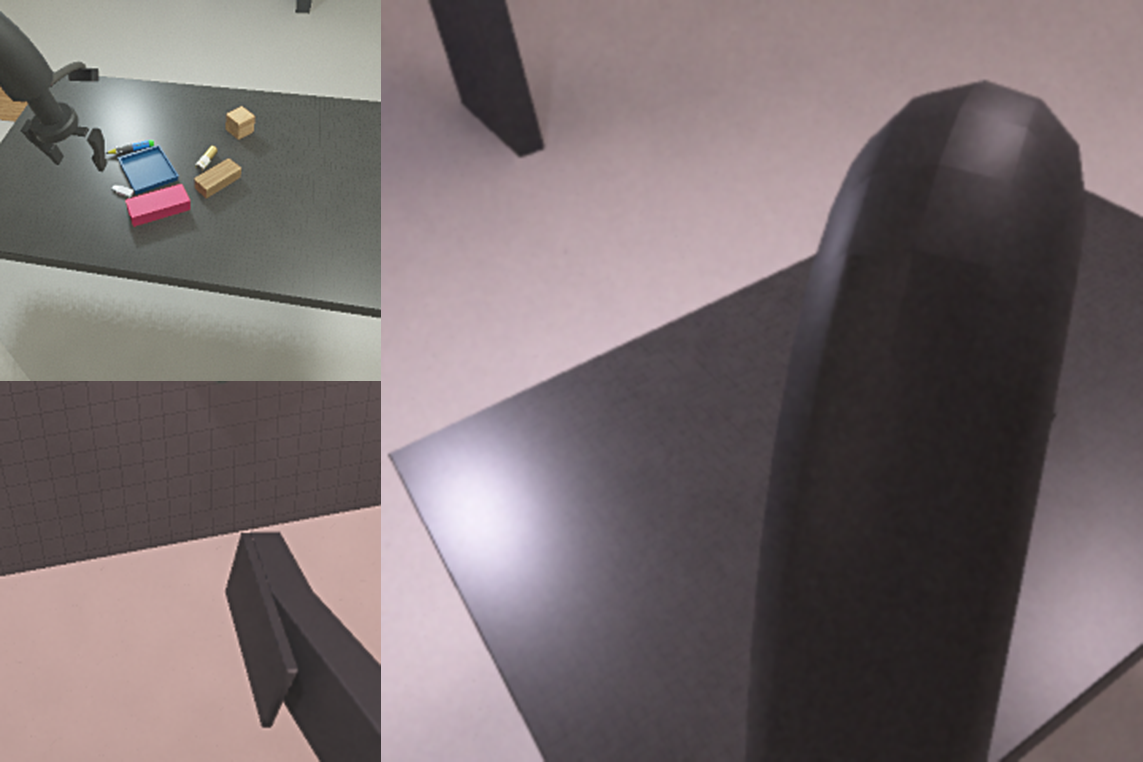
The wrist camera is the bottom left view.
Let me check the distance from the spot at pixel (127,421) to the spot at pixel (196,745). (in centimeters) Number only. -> 136.1
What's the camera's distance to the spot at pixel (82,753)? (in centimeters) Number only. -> 146.1
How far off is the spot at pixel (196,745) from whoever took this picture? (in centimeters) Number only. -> 155.7
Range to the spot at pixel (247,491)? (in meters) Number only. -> 0.341
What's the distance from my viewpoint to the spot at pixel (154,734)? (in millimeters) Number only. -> 1490
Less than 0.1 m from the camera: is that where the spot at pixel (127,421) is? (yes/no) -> No.
